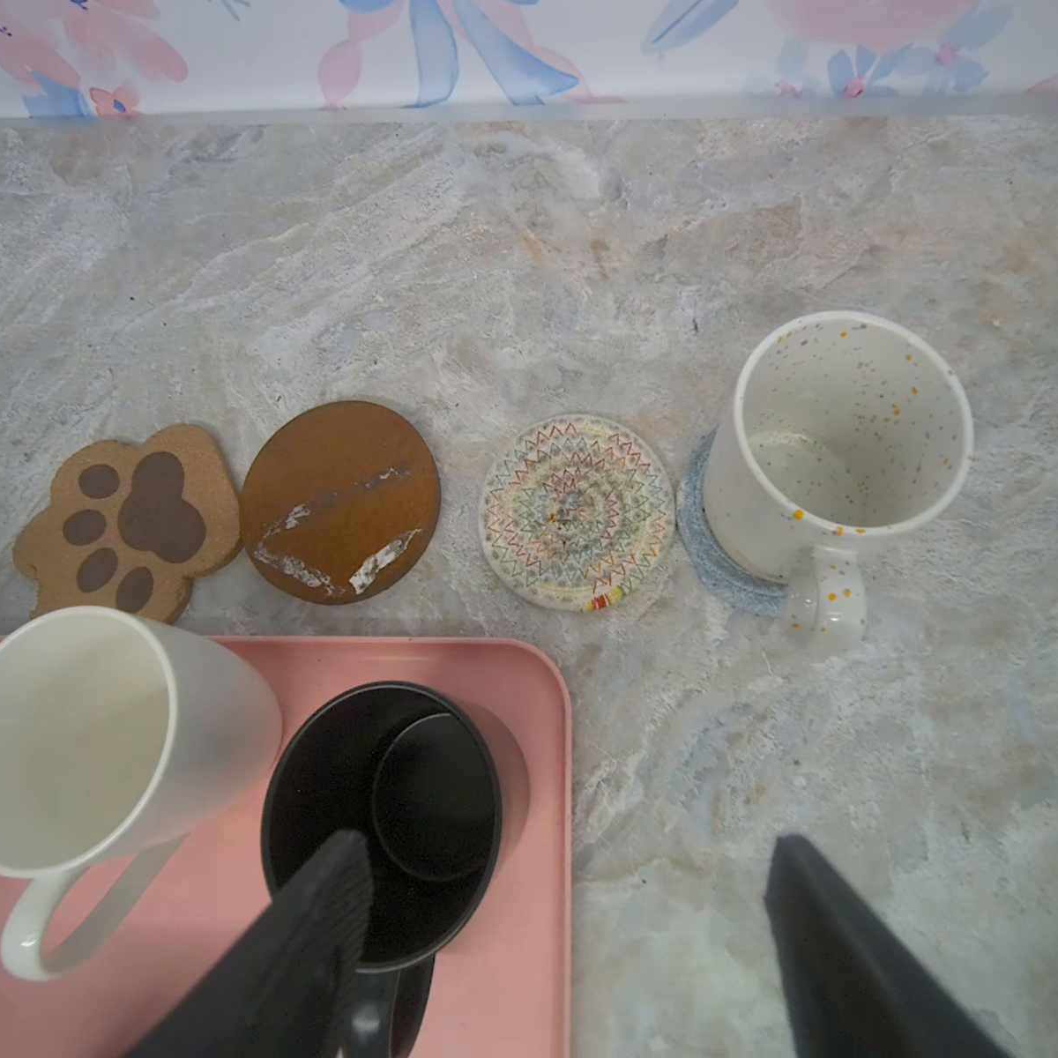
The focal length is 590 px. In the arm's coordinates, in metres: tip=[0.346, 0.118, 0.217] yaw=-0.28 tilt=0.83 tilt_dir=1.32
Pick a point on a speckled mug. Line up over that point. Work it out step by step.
Speckled mug: at (844, 443)
Spot straight below the gripper: (594, 806)
Offset right in the image ≈ 0.133 m
Offset up in the image ≈ 0.165 m
Image right, in the arm's axes = (cos(yaw), sin(yaw)) = (cos(-0.28), sin(-0.28)) = (0.961, -0.276)
Image up, in the arm's axes = (-sin(yaw), cos(yaw)) = (0.276, 0.961)
Move = offset right * image right + offset up * image up = 0.133 * (0.961, -0.276) + 0.165 * (0.276, 0.961) = (0.173, 0.122) m
Target = tip + move = (0.346, 0.118) + (0.173, 0.122) = (0.519, 0.240) m
Length of the move = sqrt(0.173^2 + 0.122^2) = 0.212 m
Already lined up (within 0.02 m)? 0.212 >= 0.02, so no
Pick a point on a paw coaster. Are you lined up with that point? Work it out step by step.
Paw coaster: at (138, 526)
Spot straight below the gripper: (594, 806)
Offset right in the image ≈ -0.256 m
Offset up in the image ≈ 0.133 m
Image right, in the arm's axes = (cos(yaw), sin(yaw)) = (cos(-0.28), sin(-0.28)) = (0.961, -0.276)
Image up, in the arm's axes = (-sin(yaw), cos(yaw)) = (0.276, 0.961)
Move = offset right * image right + offset up * image up = -0.256 * (0.961, -0.276) + 0.133 * (0.276, 0.961) = (-0.209, 0.198) m
Target = tip + move = (0.346, 0.118) + (-0.209, 0.198) = (0.137, 0.316) m
Length of the move = sqrt((-0.209)^2 + 0.198^2) = 0.288 m
Lined up (within 0.02 m)? 0.288 >= 0.02, so no
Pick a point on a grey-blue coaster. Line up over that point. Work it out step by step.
Grey-blue coaster: at (749, 592)
Spot straight below the gripper: (594, 806)
Offset right in the image ≈ 0.083 m
Offset up in the image ≈ 0.097 m
Image right, in the arm's axes = (cos(yaw), sin(yaw)) = (cos(-0.28), sin(-0.28)) = (0.961, -0.276)
Image up, in the arm's axes = (-sin(yaw), cos(yaw)) = (0.276, 0.961)
Move = offset right * image right + offset up * image up = 0.083 * (0.961, -0.276) + 0.097 * (0.276, 0.961) = (0.107, 0.070) m
Target = tip + move = (0.346, 0.118) + (0.107, 0.070) = (0.453, 0.188) m
Length of the move = sqrt(0.107^2 + 0.070^2) = 0.128 m
Already lined up (within 0.02 m)? 0.128 >= 0.02, so no
